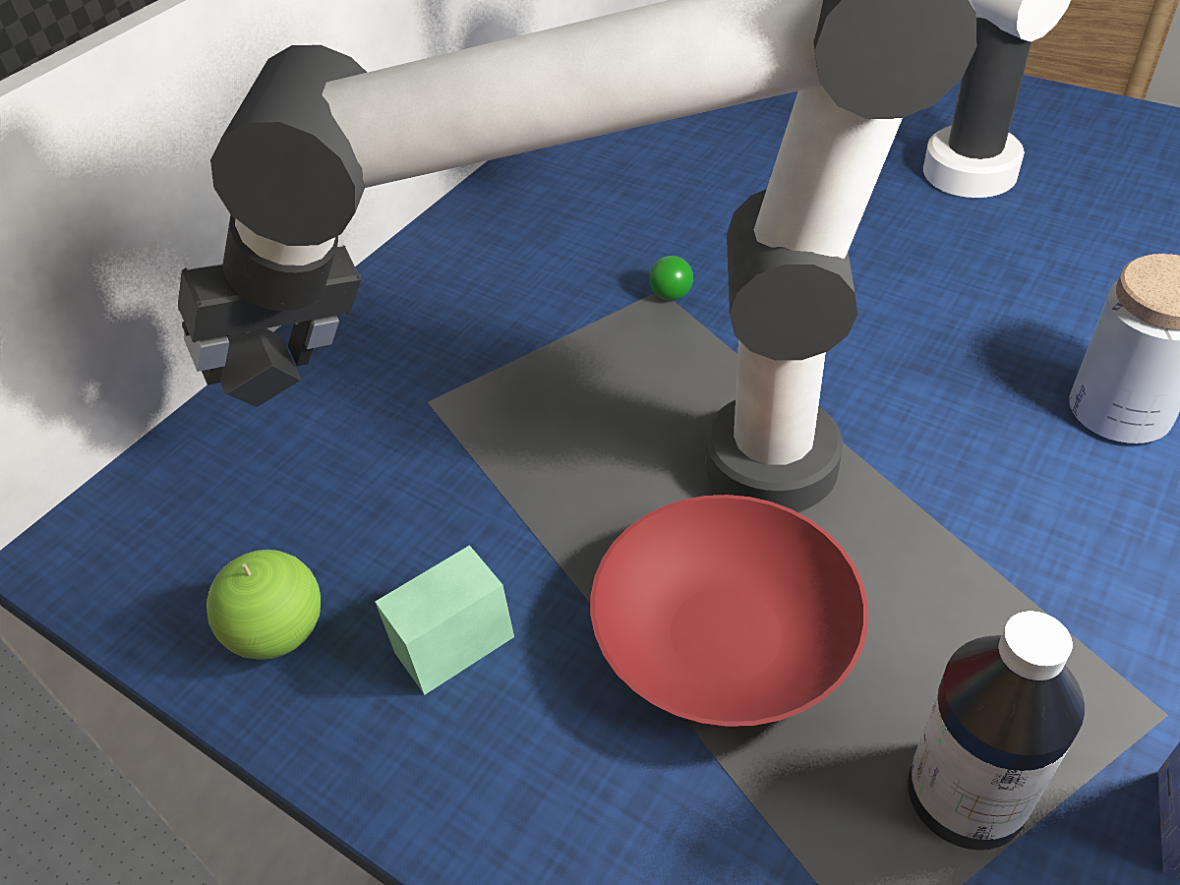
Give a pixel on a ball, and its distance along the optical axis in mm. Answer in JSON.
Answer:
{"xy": [671, 277], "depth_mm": 904}

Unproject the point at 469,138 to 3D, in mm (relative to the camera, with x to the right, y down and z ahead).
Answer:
(-63, -160, 539)

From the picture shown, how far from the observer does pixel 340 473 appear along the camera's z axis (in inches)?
32.09

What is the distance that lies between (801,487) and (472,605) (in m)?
0.251

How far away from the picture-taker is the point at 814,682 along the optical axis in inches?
25.11

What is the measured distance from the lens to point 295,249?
601 mm

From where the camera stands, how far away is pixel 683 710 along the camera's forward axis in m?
0.626

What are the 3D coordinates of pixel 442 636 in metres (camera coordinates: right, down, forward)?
(-0.093, 0.123, 0.648)

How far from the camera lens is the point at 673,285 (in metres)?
0.906

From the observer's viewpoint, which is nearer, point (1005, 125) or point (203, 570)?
point (203, 570)

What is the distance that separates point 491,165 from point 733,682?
0.672 m

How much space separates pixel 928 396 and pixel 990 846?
1.209ft

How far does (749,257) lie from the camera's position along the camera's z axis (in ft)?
2.043

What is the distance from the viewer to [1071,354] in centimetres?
85.2

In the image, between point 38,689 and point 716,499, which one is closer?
point 716,499

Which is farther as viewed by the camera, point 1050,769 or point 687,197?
point 687,197

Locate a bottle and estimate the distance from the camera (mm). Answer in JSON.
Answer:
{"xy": [996, 733], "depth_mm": 499}

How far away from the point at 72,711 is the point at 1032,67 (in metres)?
1.740

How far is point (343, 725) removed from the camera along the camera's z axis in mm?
663
